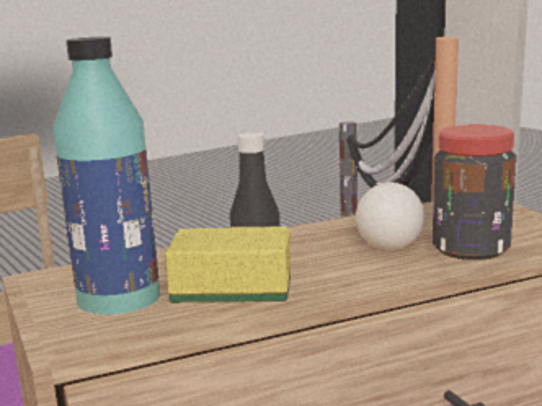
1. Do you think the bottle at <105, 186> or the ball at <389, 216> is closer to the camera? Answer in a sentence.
Between the bottle at <105, 186> and the ball at <389, 216>, the one more in the foreground is the bottle.
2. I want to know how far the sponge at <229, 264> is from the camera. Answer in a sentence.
The sponge at <229, 264> lies at roughly 22.4 inches from the camera.
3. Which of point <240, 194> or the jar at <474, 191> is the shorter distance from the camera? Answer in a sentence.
In the depth comparison of point <240, 194> and the jar at <474, 191>, the closer one is the jar at <474, 191>.
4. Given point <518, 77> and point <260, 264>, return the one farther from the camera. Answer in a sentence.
Given point <518, 77> and point <260, 264>, the farther one from the lens is point <518, 77>.
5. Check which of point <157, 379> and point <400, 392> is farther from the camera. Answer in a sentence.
Ranking point <157, 379> and point <400, 392> by depth, the farther comes out as point <400, 392>.
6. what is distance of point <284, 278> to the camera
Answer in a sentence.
The distance between the lens and point <284, 278> is 22.4 inches.
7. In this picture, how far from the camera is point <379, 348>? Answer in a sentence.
Point <379, 348> is at a depth of 22.5 inches.
